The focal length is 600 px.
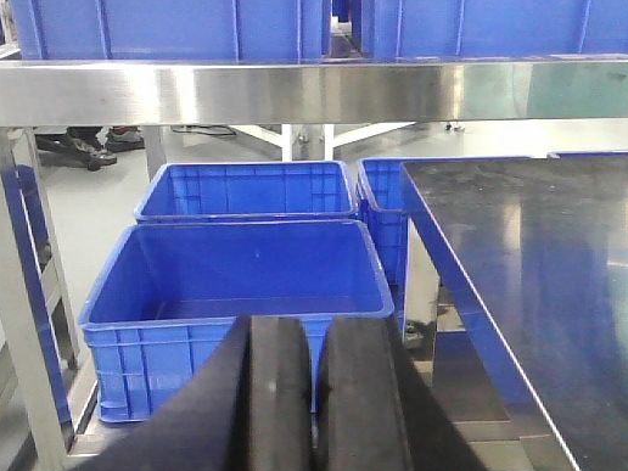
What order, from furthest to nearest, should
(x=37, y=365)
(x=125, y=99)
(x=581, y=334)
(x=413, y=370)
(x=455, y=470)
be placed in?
(x=37, y=365) > (x=125, y=99) > (x=581, y=334) > (x=413, y=370) > (x=455, y=470)

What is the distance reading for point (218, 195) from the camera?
135.4cm

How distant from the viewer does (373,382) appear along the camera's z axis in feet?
0.304

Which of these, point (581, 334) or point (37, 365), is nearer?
point (581, 334)

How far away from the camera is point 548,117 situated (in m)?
0.631

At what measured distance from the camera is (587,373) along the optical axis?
1.102 ft

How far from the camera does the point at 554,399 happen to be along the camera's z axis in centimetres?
31.6

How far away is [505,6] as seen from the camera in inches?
25.38

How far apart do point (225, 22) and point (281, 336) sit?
0.561m

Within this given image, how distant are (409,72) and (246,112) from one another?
16.6 cm

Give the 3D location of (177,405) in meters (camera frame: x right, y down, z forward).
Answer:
(-0.019, 0.024, 0.084)

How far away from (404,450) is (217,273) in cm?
103.0

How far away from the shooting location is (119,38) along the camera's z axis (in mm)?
608

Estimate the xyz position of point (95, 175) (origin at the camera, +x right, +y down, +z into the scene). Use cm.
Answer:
(-98.4, -26.9, 269.3)

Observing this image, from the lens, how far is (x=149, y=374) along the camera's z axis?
813mm

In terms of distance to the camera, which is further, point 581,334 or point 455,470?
point 581,334

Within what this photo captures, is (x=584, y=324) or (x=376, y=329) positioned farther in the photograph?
(x=584, y=324)

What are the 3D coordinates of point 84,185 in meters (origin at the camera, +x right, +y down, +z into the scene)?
(-0.990, -0.215, 2.578)

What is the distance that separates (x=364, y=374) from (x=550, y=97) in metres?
0.598

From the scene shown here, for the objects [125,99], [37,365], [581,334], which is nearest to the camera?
[581,334]

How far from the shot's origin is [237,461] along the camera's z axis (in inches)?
2.99

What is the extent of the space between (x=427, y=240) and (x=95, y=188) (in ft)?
7.512

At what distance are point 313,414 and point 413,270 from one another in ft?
1.972
